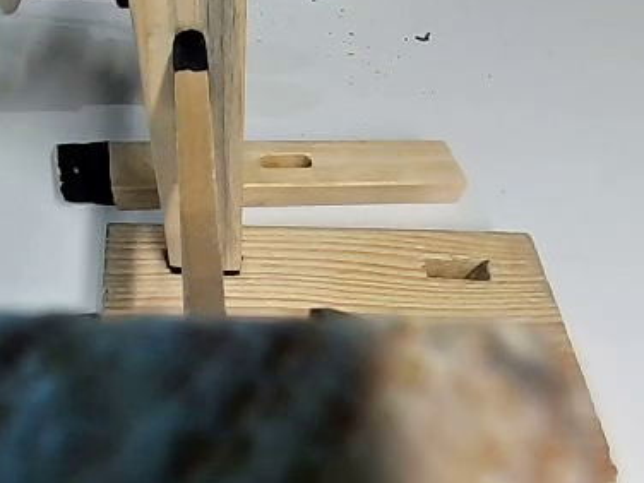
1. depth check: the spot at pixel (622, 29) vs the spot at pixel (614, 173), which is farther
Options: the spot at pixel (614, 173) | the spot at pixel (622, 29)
the spot at pixel (622, 29)
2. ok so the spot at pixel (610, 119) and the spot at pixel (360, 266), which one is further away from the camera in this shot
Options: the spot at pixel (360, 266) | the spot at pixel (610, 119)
the spot at pixel (610, 119)
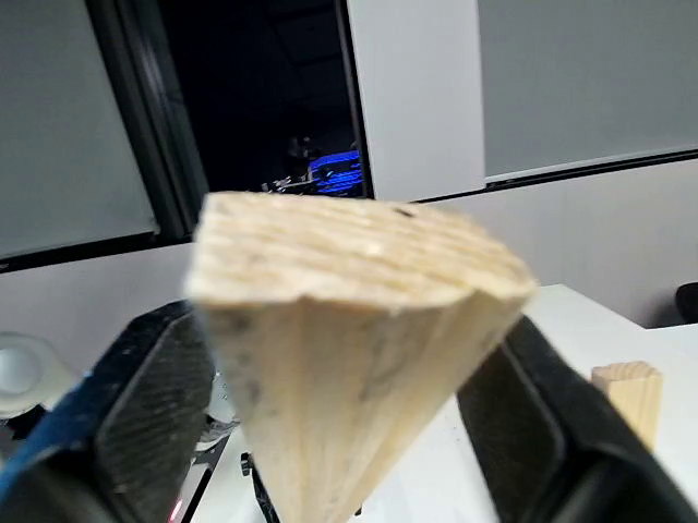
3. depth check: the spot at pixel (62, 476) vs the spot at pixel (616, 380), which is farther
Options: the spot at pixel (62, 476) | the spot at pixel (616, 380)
the spot at pixel (616, 380)
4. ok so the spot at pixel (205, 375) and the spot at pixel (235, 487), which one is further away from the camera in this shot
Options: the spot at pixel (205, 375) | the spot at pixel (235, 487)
the spot at pixel (235, 487)
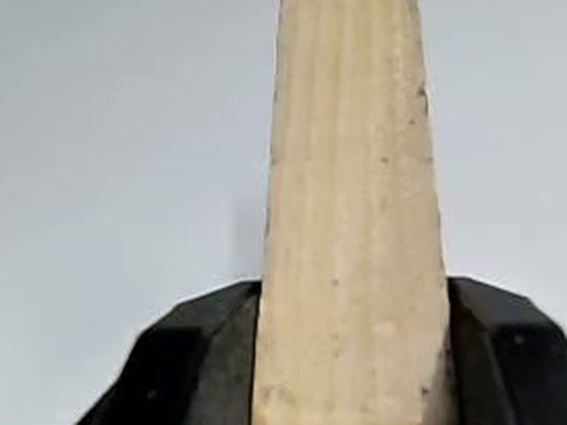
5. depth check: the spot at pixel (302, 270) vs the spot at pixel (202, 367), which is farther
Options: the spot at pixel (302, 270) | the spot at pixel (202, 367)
the spot at pixel (302, 270)
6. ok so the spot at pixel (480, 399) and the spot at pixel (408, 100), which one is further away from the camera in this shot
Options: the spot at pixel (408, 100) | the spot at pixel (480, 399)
the spot at pixel (408, 100)
